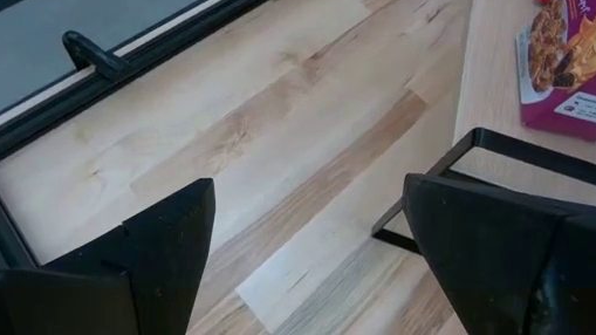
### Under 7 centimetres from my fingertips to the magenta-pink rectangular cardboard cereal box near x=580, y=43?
No.

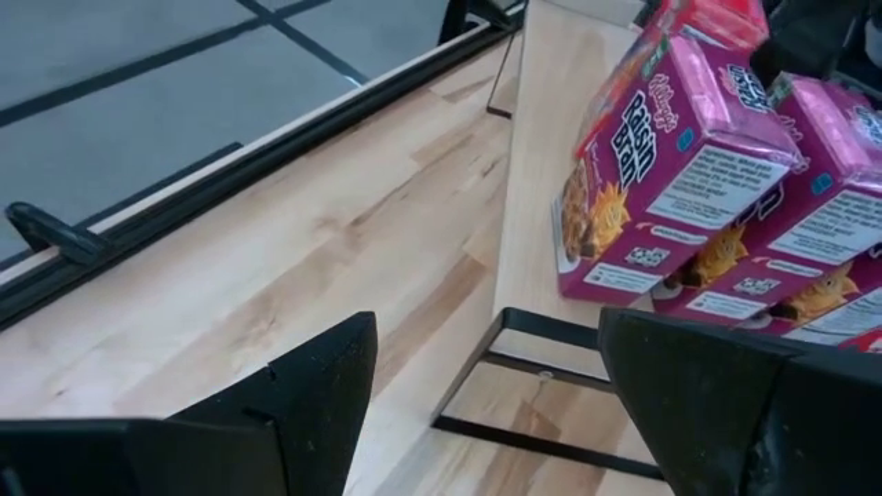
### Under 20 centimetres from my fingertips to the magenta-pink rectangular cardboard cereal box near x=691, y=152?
Yes.

